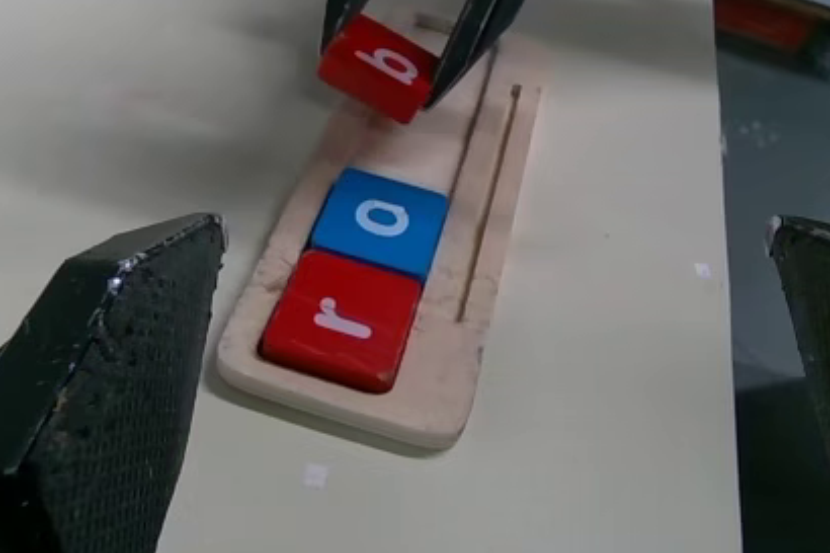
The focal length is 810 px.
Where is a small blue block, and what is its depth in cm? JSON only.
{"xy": [377, 221], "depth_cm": 22.0}
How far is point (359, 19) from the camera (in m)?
0.245
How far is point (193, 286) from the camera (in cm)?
9.2
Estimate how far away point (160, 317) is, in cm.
8.1
